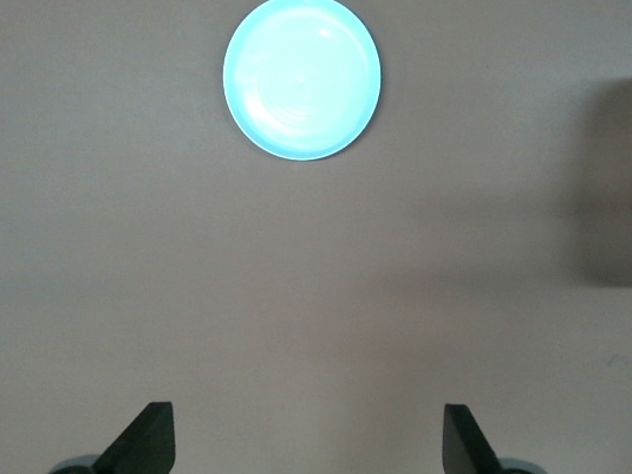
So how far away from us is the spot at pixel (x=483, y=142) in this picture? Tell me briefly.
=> Roughly 556 mm.
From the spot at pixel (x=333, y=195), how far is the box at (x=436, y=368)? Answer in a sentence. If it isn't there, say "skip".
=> skip
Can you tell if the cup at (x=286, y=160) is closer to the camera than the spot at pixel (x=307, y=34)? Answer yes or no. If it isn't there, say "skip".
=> skip
